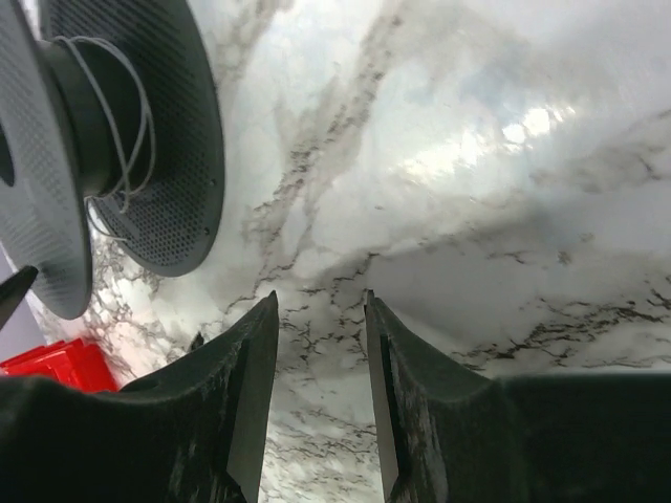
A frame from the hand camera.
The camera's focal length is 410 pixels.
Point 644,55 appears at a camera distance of 0.09 m.
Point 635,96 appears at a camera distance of 0.09 m.
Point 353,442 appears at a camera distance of 0.20 m.
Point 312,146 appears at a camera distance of 0.15 m.
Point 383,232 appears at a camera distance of 0.15 m.
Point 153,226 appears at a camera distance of 0.26 m.
